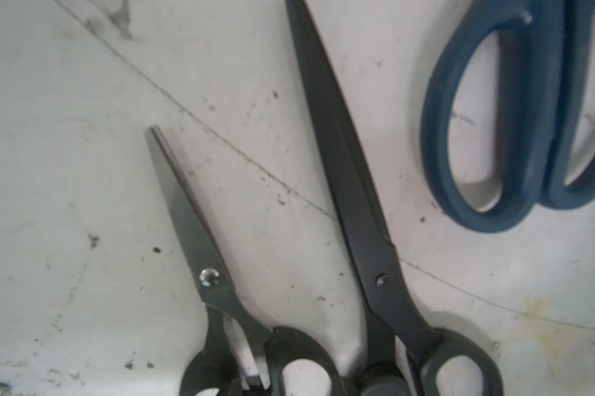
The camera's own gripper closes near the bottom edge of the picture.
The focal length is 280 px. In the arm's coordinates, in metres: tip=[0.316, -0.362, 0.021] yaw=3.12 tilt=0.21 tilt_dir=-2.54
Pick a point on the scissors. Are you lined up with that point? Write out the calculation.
Scissors: at (540, 20)
Where the gripper would land: (285, 381)
Offset right in the image ≈ 0.061 m
Offset up in the image ≈ 0.102 m
Image right, in the arm's axes = (cos(yaw), sin(yaw)) = (cos(3.12), sin(3.12)) = (-1.000, 0.022)
Image up, in the arm's axes = (-sin(yaw), cos(yaw)) = (-0.022, -1.000)
Move = offset right * image right + offset up * image up = 0.061 * (-1.000, 0.022) + 0.102 * (-0.022, -1.000) = (-0.063, -0.101) m
Target = tip + move = (0.316, -0.362) + (-0.063, -0.101) = (0.253, -0.463) m
Length of the move = sqrt((-0.063)^2 + (-0.101)^2) = 0.119 m
Lined up (within 0.02 m)? 0.119 >= 0.02, so no
